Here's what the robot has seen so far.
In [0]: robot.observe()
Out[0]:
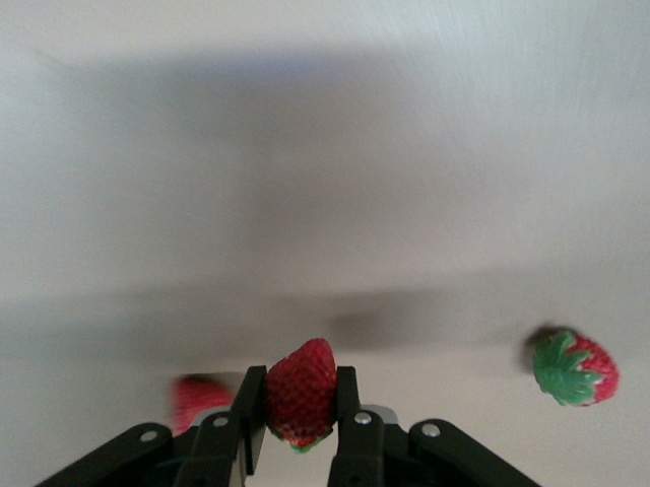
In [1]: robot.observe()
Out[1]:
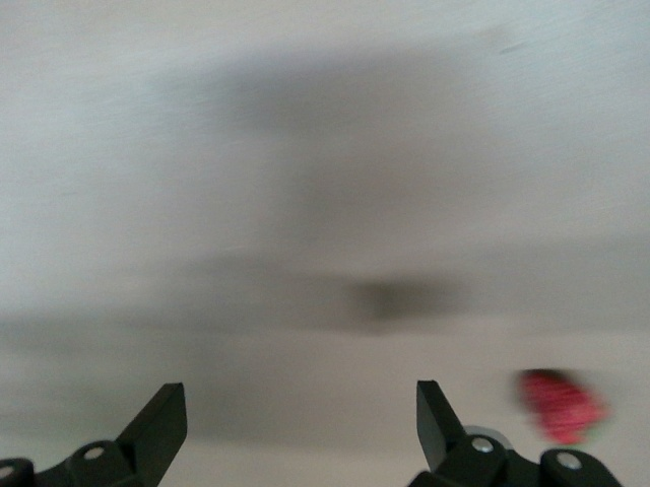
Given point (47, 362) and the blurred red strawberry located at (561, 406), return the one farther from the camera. point (47, 362)
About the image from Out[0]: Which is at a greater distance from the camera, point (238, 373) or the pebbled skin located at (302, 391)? point (238, 373)
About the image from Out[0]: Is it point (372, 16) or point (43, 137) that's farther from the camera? point (43, 137)
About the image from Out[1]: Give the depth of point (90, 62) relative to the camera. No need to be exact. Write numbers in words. twenty centimetres
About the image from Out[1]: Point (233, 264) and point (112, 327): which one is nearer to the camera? point (233, 264)
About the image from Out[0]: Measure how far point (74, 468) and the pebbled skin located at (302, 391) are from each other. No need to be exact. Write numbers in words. seven centimetres
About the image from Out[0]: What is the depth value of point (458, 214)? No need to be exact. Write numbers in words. seventeen centimetres
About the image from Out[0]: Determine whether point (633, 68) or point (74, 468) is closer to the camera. point (74, 468)
